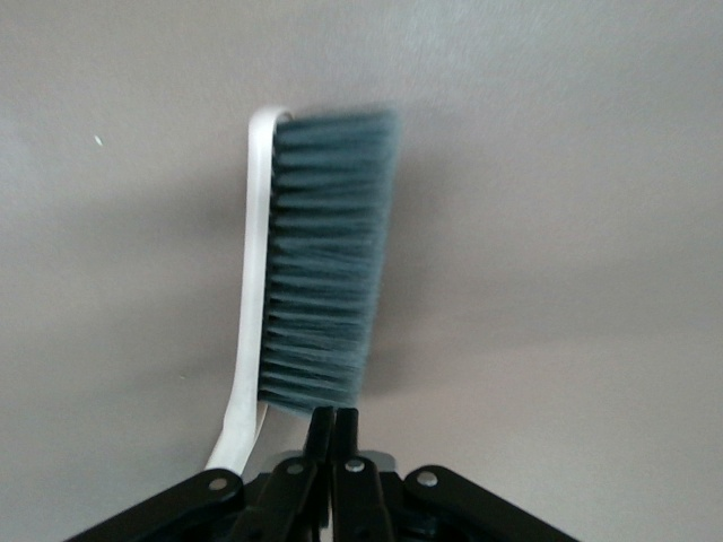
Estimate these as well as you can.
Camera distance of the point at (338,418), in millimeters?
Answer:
148 millimeters.
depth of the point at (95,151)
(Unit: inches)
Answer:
7.9 inches.
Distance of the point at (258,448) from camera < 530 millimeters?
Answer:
Yes.
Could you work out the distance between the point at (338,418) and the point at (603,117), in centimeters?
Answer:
16.6 centimeters.
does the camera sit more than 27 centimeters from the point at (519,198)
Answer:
No.
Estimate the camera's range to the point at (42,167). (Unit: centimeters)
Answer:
20.5 centimeters.
